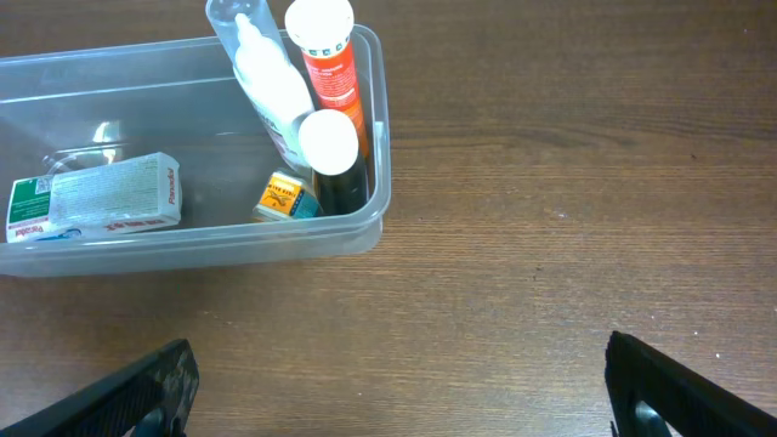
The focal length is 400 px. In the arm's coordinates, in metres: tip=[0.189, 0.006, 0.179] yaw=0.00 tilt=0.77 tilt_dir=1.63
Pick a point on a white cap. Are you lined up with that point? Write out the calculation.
White cap: pixel (328, 131)
Spot straight below the gripper: (401, 358)
Gap right in the picture: about -0.035 m
Gap up in the picture: about 0.111 m
Picture right, in the arm's axes = (cos(yaw), sin(yaw)) = (cos(0.00), sin(0.00)) = (1.000, 0.000)
Picture up, in the arm's axes = (-sin(yaw), cos(yaw)) = (0.000, 1.000)
Move = gap right * picture right + gap up * picture up = -0.035 * (1.000, 0.000) + 0.111 * (0.000, 1.000) = (-0.035, 0.111) m
Target = tip + move = (0.189, 0.006) + (-0.035, 0.111) = (0.154, 0.117) m
Length of the move = sqrt((-0.035)^2 + 0.111^2) = 0.116 m
Lined up (within 0.02 m)? 0.116 >= 0.02, so no
